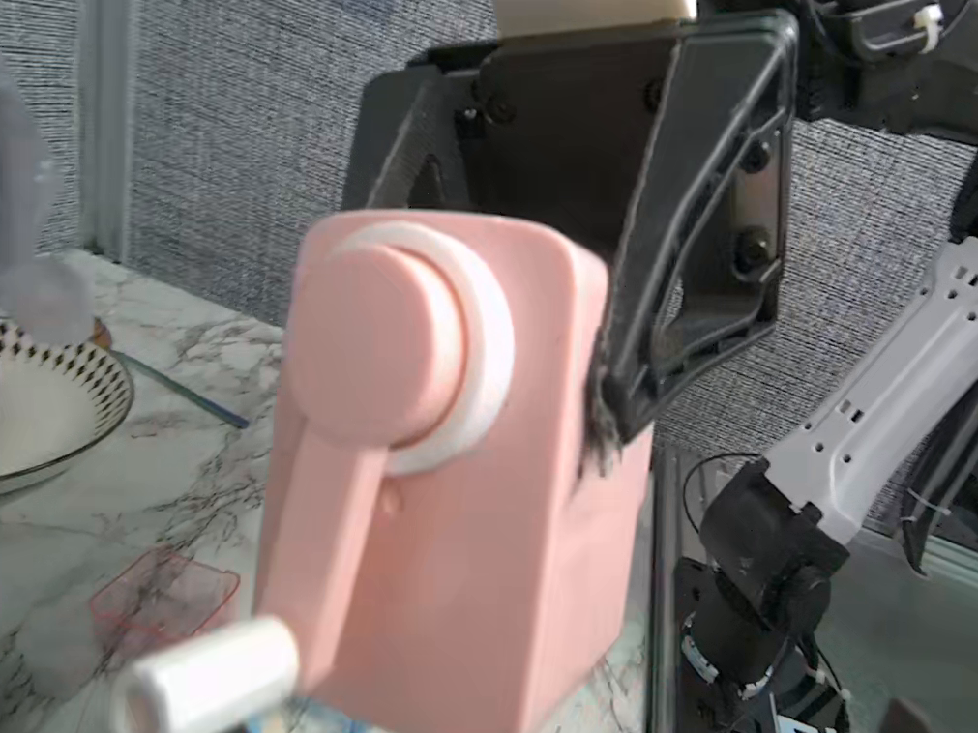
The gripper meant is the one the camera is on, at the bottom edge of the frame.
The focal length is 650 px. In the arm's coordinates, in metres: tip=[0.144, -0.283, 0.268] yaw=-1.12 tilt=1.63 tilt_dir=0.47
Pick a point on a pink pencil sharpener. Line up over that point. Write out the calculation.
Pink pencil sharpener: pixel (453, 491)
Going straight down, the gripper lands at: (550, 727)
Offset right in the image ≈ -0.023 m
Offset up in the image ≈ 0.011 m
Image right, in the arm's axes = (cos(yaw), sin(yaw)) = (cos(-1.12), sin(-1.12)) = (0.436, -0.900)
Image up, in the arm's axes = (-sin(yaw), cos(yaw)) = (0.900, 0.436)
Move = offset right × image right + offset up × image up = -0.023 × (0.436, -0.900) + 0.011 × (0.900, 0.436) = (0.000, 0.025) m
Goal = tip + move = (0.144, -0.283) + (0.000, 0.025) = (0.144, -0.258) m
Length of the move = √(0.000² + 0.025²) = 0.025 m
Already lined up (within 0.02 m)? 0.025 ≥ 0.02, so no
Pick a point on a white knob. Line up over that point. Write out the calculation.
White knob: pixel (201, 694)
Going straight down, the gripper lands at: (550, 727)
Offset right in the image ≈ -0.044 m
Offset up in the image ≈ -0.015 m, after correcting for the viewing angle (in raw pixels, the point is above the landing spot)
Image right, in the arm's axes = (cos(yaw), sin(yaw)) = (cos(-1.12), sin(-1.12)) = (0.436, -0.900)
Image up, in the arm's axes = (-sin(yaw), cos(yaw)) = (0.900, 0.436)
Move = offset right × image right + offset up × image up = -0.044 × (0.436, -0.900) + (-0.015) × (0.900, 0.436) = (-0.033, 0.033) m
Goal = tip + move = (0.144, -0.283) + (-0.033, 0.033) = (0.111, -0.250) m
Length of the move = √((-0.033)² + 0.033²) = 0.047 m
Already lined up (within 0.02 m)? 0.047 ≥ 0.02, so no
